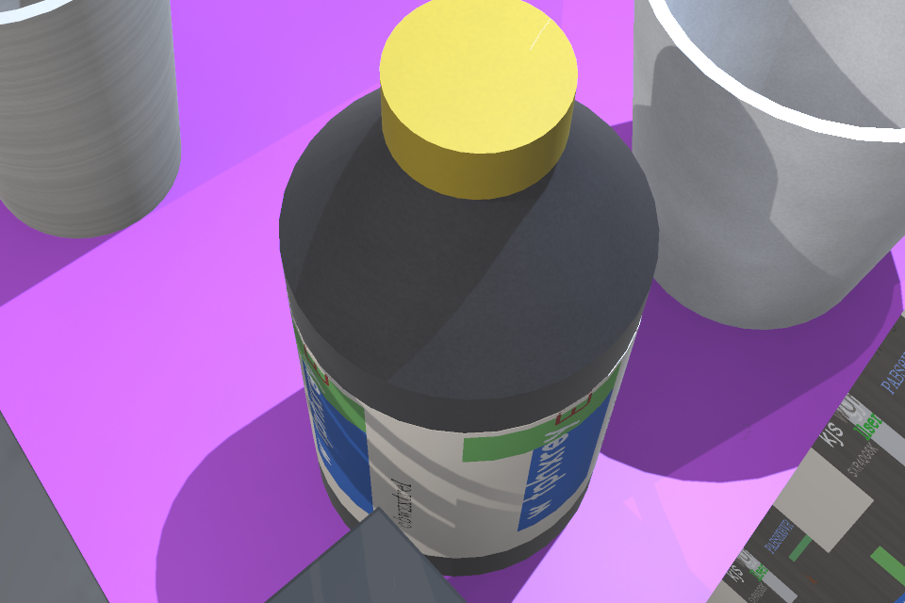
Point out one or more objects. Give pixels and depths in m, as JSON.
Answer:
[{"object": "bottle", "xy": [467, 285], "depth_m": 0.230}]

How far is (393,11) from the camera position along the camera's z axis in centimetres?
41.0

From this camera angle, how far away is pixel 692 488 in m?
0.345

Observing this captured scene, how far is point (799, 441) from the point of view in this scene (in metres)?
0.352

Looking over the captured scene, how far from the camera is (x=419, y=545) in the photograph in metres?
0.317

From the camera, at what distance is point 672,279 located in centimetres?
36.0

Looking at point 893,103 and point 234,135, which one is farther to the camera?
point 234,135

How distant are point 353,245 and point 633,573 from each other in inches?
5.41

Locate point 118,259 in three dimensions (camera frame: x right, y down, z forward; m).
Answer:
(-0.087, -0.011, 0.371)

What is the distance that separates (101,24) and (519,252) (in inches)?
4.64

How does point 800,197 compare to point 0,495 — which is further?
point 0,495

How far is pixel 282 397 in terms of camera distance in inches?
13.95

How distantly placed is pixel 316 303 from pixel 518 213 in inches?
1.63

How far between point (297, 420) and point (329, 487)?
27 millimetres

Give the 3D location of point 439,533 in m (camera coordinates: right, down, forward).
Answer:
(-0.003, 0.050, 0.306)

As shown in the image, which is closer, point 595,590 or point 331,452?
point 331,452

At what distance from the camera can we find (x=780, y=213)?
299 mm

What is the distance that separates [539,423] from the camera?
25.6 centimetres
